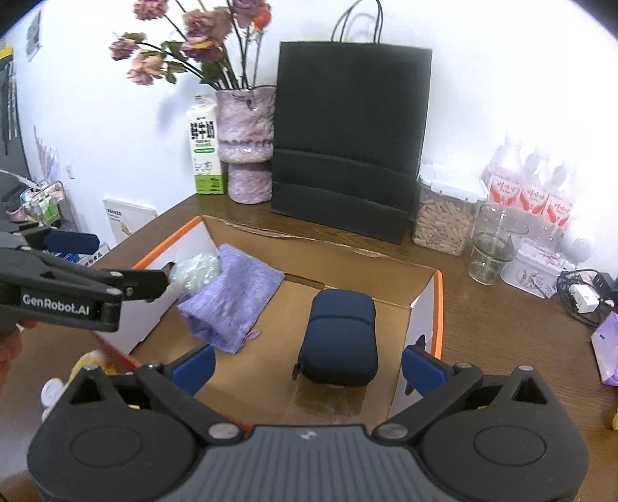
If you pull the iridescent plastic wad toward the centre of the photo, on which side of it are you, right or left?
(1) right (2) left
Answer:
1
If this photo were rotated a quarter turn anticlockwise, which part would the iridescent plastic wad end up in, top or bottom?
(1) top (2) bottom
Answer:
2
